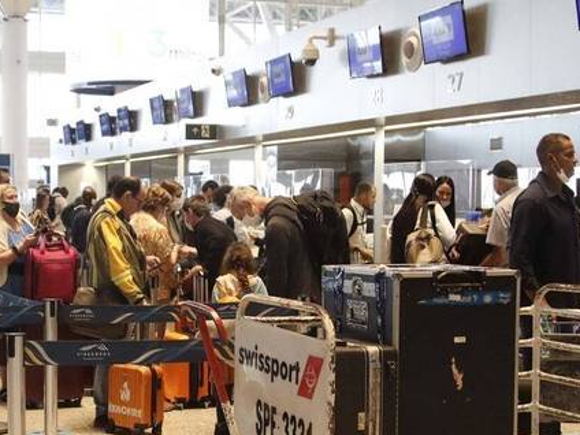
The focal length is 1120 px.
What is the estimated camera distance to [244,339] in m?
4.07

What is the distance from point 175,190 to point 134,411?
3499mm

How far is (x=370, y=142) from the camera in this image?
51.8 ft

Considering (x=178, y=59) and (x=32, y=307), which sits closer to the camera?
(x=32, y=307)

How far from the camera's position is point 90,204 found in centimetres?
1273

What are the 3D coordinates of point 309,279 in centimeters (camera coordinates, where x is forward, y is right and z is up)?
(731, 13, -40)

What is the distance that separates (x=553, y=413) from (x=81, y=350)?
2208mm

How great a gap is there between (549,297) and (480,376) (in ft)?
7.59

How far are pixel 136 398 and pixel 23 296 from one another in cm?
138

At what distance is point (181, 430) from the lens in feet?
24.5

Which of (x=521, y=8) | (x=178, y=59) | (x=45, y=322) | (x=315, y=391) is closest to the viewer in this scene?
(x=315, y=391)

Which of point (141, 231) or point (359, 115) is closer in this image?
point (141, 231)

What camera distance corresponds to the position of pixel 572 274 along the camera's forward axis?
19.8 ft

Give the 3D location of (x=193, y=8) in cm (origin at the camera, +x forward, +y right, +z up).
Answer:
(2312, -198, 429)

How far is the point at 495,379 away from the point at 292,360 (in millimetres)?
757

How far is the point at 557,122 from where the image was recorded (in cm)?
1337

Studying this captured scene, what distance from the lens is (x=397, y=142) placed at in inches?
642

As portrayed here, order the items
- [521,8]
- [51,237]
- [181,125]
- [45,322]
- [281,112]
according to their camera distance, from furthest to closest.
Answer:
[181,125]
[281,112]
[521,8]
[51,237]
[45,322]

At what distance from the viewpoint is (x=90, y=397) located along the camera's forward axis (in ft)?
29.0

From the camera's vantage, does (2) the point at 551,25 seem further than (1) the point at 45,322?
Yes

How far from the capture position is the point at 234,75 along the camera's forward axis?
15737 millimetres

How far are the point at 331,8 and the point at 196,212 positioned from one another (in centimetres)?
2971

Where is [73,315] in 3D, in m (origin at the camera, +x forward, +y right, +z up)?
(6.87, -1.34, -0.61)
